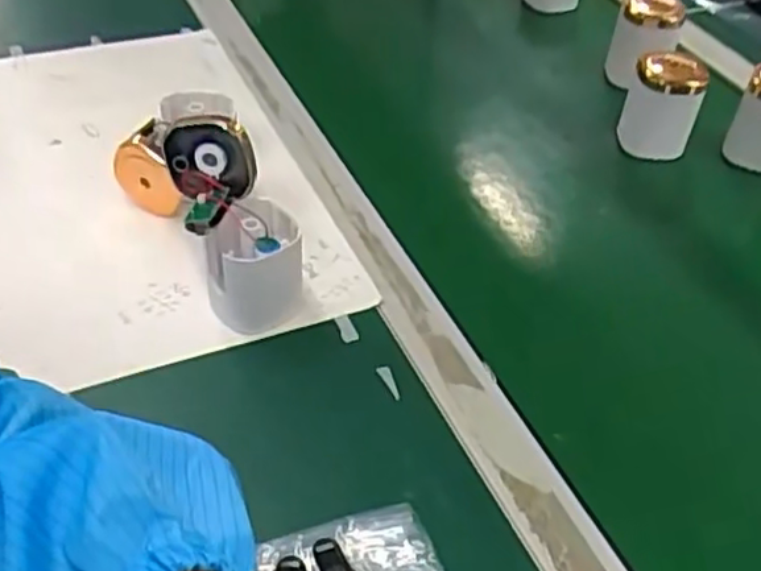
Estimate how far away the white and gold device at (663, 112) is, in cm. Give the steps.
Edges: (681, 50), (642, 160)
Physical span ≈ 9.8 cm
Apparent span = √((681 - 642)² + (160 - 50)²) = 117 px
Focal length ≈ 830 px
Distance = focal length · physical span / apparent span = 830 · 9.8 / 117 = 69.5 cm
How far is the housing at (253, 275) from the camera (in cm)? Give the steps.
Edges: (253, 197), (253, 335)
Physical span ≈ 8.7 cm
Apparent span = 335 - 197 = 138 px
Distance = focal length · physical span / apparent span = 830 · 8.7 / 138 = 52.3 cm
